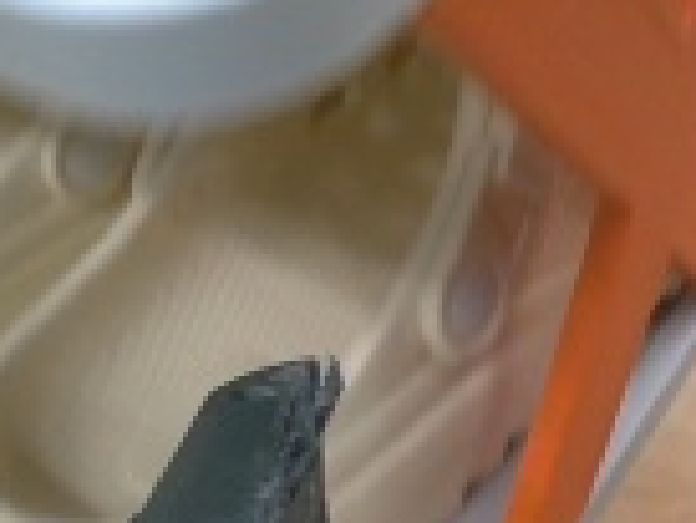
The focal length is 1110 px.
Question: For the orange support at [596, 337] and pixel [160, 403], whose distance to the camera is larger?
Answer: pixel [160, 403]

Question: I'm checking: pixel [220, 200] further than 20 inches from the camera?
Answer: no

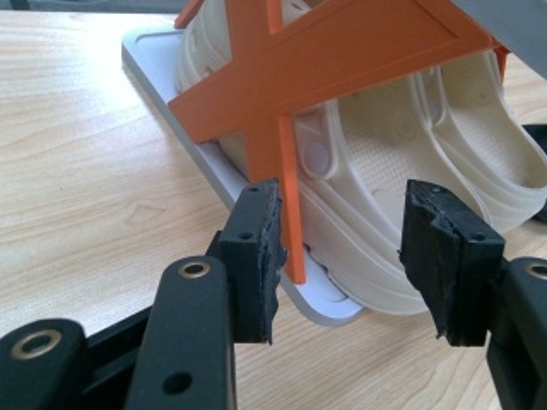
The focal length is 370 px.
Question: For pixel [505, 287] and the orange cross-brace at [303, 77], whose distance to the camera is larger?
Answer: the orange cross-brace at [303, 77]

Question: I'm checking: pixel [294, 339] further than 13 inches from the camera?
Answer: no

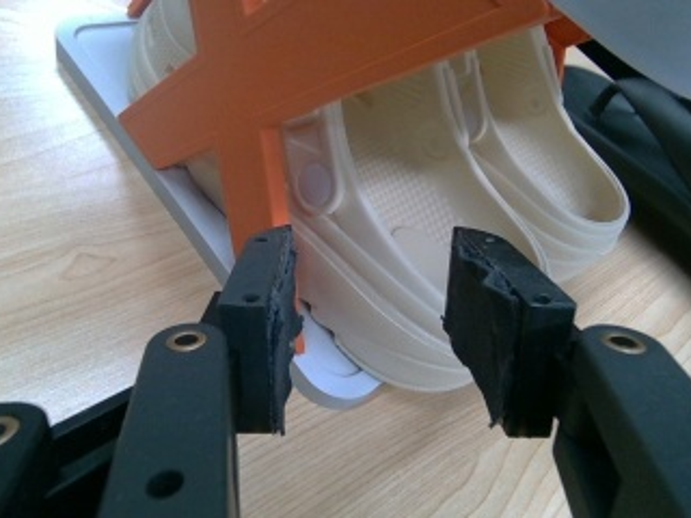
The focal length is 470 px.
Question: For the beige clogs at [430, 195] and the orange brace at [266, 89], whose distance to the camera is larger?
Answer: the beige clogs

Question: I'm checking: pixel [383, 199] further than 4 inches from the camera?
Answer: yes

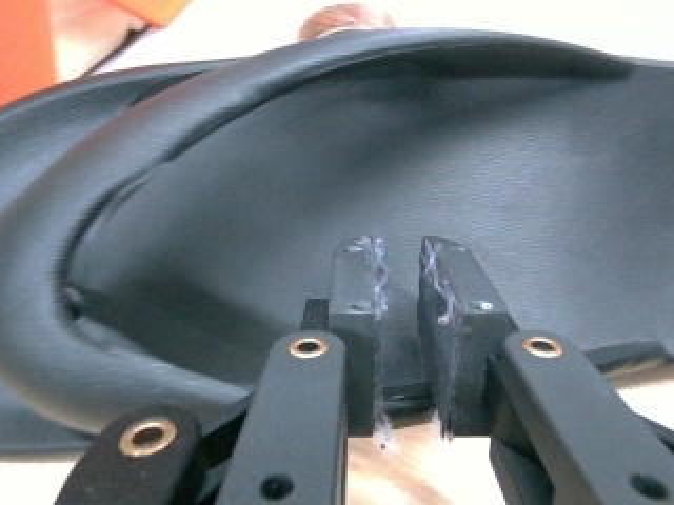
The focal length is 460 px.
Question: For the sole at [411, 369] and pixel [304, 194], whose distance to the camera is larger?
Answer: pixel [304, 194]

Question: I'm checking: pixel [517, 445] further than 5 inches from the camera?
Answer: no

